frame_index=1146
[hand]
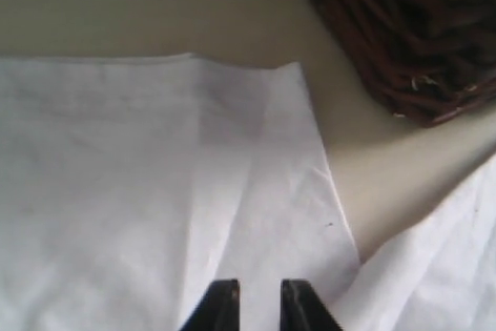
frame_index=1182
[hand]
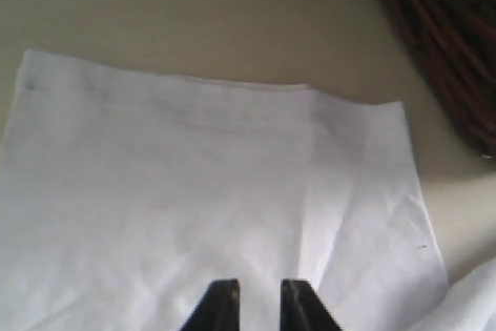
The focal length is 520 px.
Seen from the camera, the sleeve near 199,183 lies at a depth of 21.6 cm.
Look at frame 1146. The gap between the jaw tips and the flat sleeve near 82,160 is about 10.7 cm.
